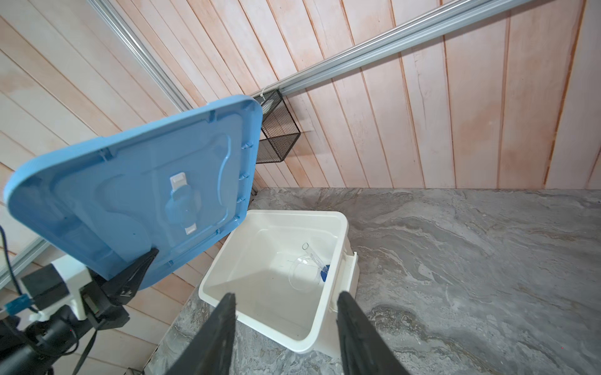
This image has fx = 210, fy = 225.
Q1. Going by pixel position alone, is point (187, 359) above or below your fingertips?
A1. below

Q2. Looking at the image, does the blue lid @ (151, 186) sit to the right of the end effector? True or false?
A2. false

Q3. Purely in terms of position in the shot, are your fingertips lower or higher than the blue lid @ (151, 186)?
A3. lower

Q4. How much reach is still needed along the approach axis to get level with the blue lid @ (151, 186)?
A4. 16.2 cm

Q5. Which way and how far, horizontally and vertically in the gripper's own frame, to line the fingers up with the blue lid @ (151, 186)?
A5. 15.7 cm to the left / 2.7 cm down

